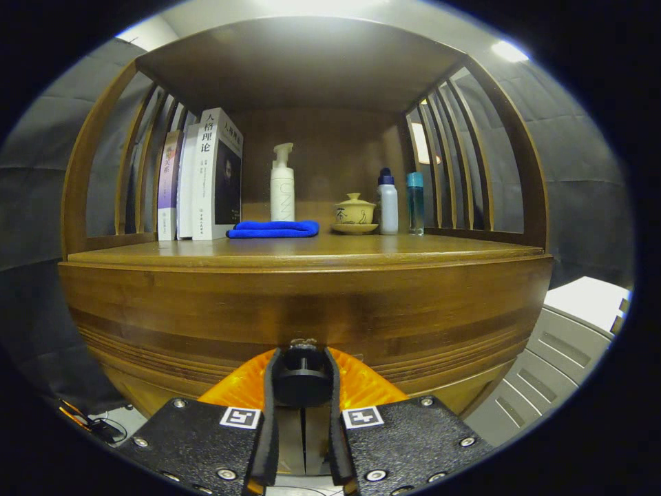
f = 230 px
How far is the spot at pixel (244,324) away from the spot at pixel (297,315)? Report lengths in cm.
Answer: 3.8
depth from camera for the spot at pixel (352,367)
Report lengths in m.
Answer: 0.111
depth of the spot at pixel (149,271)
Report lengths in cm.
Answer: 12.3
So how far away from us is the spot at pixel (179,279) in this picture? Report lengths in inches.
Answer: 5.0
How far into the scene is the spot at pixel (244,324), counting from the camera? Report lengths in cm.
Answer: 13.5
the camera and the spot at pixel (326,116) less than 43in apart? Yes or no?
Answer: Yes
